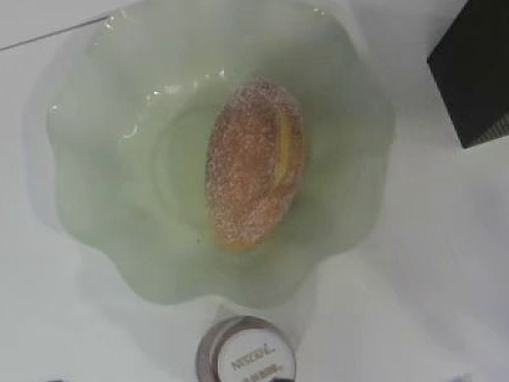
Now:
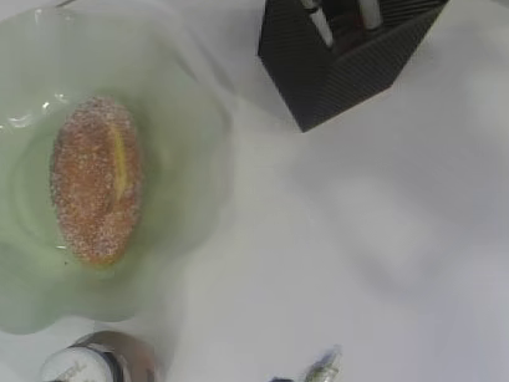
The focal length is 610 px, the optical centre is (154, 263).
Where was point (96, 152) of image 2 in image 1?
[264, 134]
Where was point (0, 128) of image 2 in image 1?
[155, 94]
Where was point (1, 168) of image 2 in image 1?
[147, 135]
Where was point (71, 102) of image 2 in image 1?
[228, 80]
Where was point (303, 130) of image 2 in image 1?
[464, 145]
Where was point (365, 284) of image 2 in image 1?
[505, 315]
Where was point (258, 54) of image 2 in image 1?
[427, 60]
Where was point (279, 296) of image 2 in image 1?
[412, 312]
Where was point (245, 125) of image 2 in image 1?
[403, 131]
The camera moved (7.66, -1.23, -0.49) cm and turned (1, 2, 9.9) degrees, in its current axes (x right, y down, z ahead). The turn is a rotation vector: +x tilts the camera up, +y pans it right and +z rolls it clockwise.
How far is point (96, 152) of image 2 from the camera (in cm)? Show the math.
In image 1: (264, 134)
Lens distortion: small
Corrected for the turn = (264, 134) rotated by (-1, -2, -9.9) degrees = (219, 131)
Disparity in x = 219 - 96 = 123 px
Pixels from centre = 219 - 154 = 65 px
Depth = (focal length * move right - pixels from centre * move ahead) / disparity = (610 * 7.66 - 65 * (-0.49)) / 123 = (4672.6 - (-31.85)) / 123 = 4704.45 / 123 = 38.2 cm
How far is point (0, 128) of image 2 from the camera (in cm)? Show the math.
In image 1: (155, 94)
Lens distortion: small
Corrected for the turn = (155, 94) rotated by (-1, -2, -9.9) degrees = (106, 109)
Disparity in x = 106 - 0 = 106 px
Pixels from centre = 106 - 154 = -48 px
Depth = (focal length * move right - pixels from centre * move ahead) / disparity = (610 * 7.66 - (-48) * (-0.49)) / 106 = (4672.6 - 23.52) / 106 = 4649.08 / 106 = 43.9 cm
